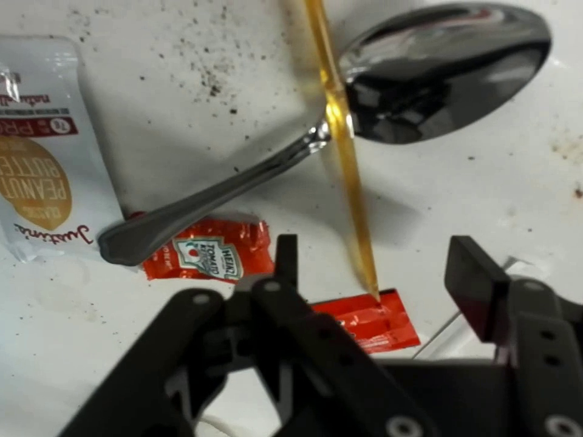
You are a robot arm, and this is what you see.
> Could you estimate how far the spoon @ [444, 79] is from the camera (cm)? Leave out the unit.
12.1
> From the red sachet @ [214, 252], how far is the spoon @ [444, 79] (cm)? Leave out the unit.
12.1
> Which one is deeper in the image, the spot at [518, 67] or the white packet @ [22, 152]?
white packet @ [22, 152]
> Please tell me the depth of the red sachet @ [214, 252] as seen from the camera. Report lengths in cm. Leave out the unit.
19.9
> How far off is the amber stick @ [351, 182] from whoever took this picture (cm)? Leave out the unit.
17.5
> Of the two, the spot at [232, 101] and the spot at [141, 171], which is closest to the camera?
spot at [232, 101]
> Estimate the distance between the camera and the spot at [542, 94]. Report lengths in cm. Leave out the unit.
14.4
> Please compare the spot at [384, 54] and the spot at [119, 181] and say which is nearer to the camera.
spot at [384, 54]
